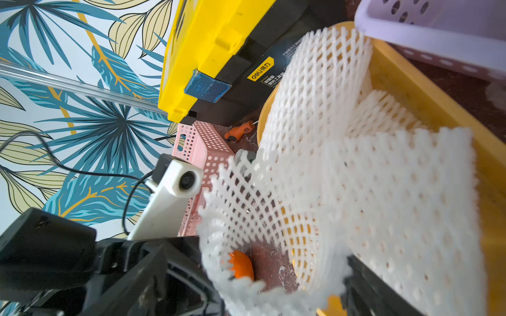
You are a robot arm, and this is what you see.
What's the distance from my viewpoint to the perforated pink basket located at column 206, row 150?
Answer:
About 0.383 metres.
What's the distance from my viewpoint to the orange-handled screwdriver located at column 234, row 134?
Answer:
About 0.410 metres.
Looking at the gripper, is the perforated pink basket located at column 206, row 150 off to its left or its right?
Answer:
Left.
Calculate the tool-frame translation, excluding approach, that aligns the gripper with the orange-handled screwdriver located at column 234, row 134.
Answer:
Left: 0.036 metres / down: 0.054 metres.
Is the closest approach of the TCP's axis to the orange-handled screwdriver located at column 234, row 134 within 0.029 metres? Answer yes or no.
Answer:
no
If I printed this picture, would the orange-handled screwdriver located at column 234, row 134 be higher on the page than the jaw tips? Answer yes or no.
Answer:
Yes.
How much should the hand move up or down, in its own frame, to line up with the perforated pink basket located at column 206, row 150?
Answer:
Down: 0.074 metres.
